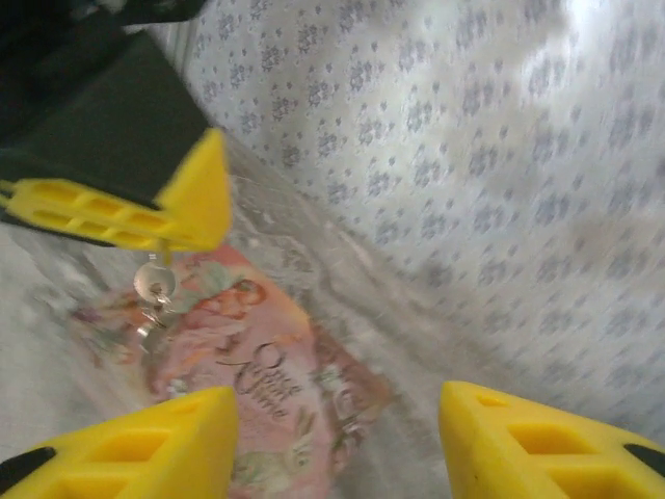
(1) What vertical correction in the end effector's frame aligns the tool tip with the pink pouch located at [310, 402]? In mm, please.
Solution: 200 mm down
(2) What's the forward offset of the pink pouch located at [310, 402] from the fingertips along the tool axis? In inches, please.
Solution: roughly 7.6 in
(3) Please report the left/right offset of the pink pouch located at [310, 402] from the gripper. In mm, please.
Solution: 21 mm left
